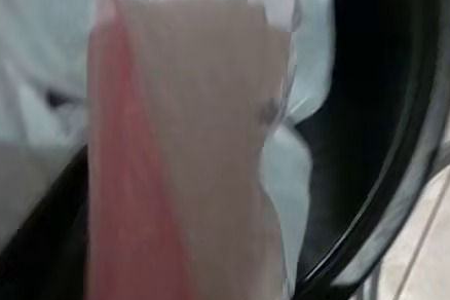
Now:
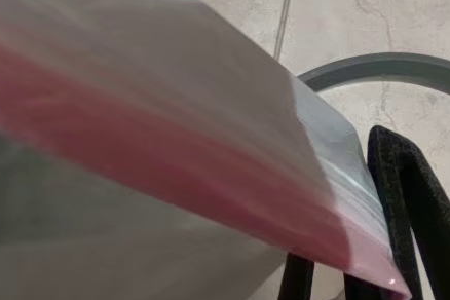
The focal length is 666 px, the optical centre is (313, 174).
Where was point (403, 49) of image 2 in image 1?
out of view
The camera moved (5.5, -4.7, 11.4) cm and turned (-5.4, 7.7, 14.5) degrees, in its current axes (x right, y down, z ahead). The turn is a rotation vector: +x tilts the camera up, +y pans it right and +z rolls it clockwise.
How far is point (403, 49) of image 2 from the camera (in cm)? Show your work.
Same point in image 1: out of view, so can't triangulate
Estimated depth ≈ 39.2 cm
